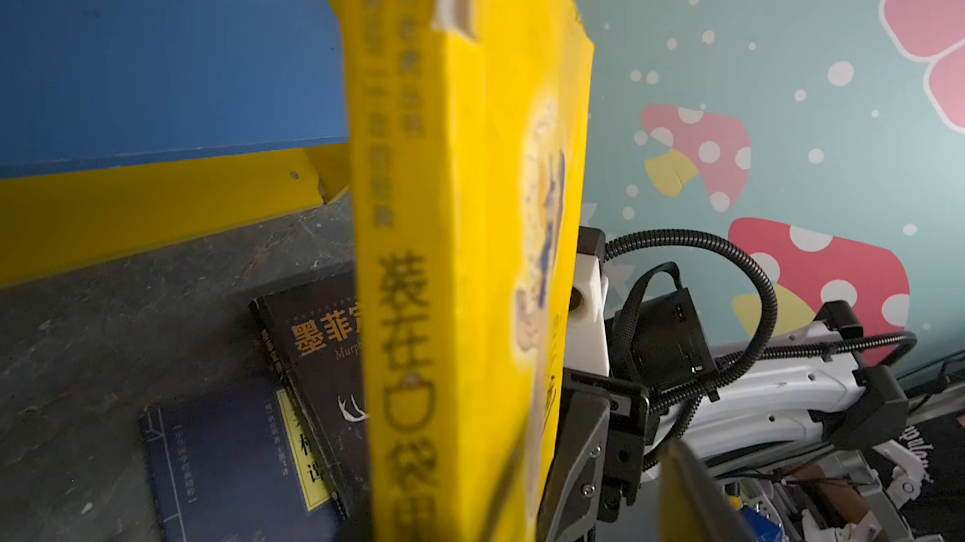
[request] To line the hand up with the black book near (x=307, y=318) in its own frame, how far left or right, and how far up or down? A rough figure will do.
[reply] 8 inches to the left and 7 inches down
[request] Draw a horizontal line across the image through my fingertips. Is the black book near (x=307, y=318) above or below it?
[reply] above
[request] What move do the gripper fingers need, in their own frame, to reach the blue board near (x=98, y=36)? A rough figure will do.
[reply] 10 inches to the left, 2 inches up and 9 inches forward
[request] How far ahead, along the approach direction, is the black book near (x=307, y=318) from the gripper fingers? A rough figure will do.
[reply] 11 inches
